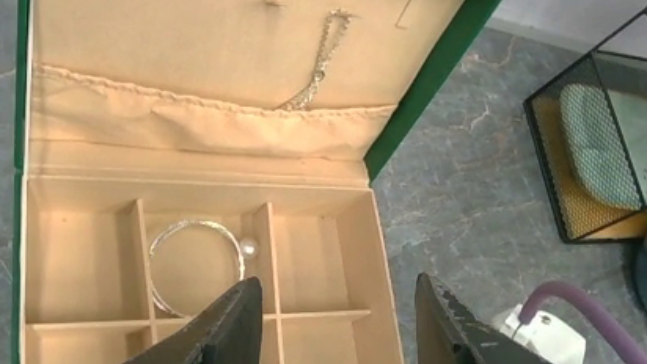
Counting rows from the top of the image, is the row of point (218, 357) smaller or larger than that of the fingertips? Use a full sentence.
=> The row number is larger for point (218, 357).
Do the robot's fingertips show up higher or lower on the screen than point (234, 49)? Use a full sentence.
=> In the photo, the robot's fingertips appear lower than point (234, 49).
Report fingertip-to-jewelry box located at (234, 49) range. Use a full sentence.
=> The jewelry box located at (234, 49) sits 0.218 meters from the gripper's fingertips.
